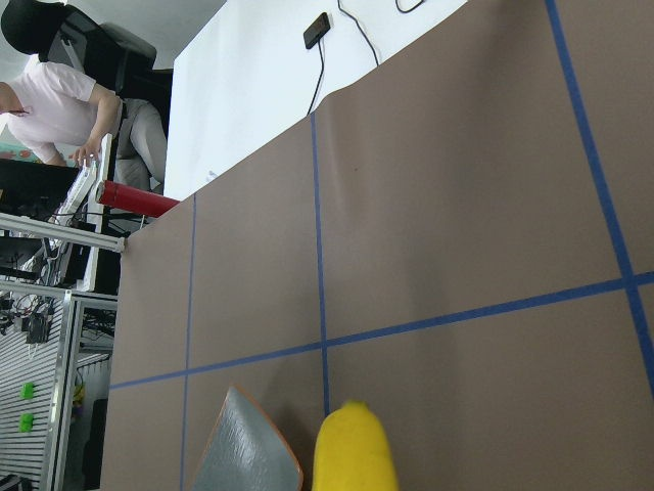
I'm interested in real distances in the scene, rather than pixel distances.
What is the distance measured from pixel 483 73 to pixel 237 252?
21.44 inches

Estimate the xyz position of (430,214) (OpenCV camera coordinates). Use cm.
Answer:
(13.2, -3.8, 60.3)

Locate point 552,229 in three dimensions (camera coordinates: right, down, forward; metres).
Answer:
(0.233, -0.015, 0.488)

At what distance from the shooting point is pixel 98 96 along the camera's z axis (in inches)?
85.61

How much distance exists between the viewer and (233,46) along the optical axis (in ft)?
4.392

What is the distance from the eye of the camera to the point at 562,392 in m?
0.451

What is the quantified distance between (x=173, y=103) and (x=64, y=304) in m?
0.878

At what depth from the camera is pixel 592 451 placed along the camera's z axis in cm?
42.4

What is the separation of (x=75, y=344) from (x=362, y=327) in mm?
1521

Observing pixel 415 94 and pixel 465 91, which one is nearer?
pixel 465 91

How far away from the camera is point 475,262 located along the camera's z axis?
545mm

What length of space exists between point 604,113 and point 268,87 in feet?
2.771

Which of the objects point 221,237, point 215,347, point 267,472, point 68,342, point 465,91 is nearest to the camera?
point 465,91

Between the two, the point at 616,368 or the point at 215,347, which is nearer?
the point at 616,368

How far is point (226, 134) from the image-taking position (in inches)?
49.90

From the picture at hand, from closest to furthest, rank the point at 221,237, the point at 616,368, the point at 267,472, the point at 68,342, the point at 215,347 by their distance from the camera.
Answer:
the point at 616,368
the point at 267,472
the point at 215,347
the point at 221,237
the point at 68,342

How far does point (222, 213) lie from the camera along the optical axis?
987mm

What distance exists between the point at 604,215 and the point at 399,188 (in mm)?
262

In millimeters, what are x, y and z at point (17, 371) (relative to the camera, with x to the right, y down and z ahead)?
(-1352, 558, 2052)

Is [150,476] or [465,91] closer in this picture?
[465,91]

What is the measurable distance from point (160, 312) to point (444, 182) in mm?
775

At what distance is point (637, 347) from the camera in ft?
1.361

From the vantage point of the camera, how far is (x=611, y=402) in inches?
16.56
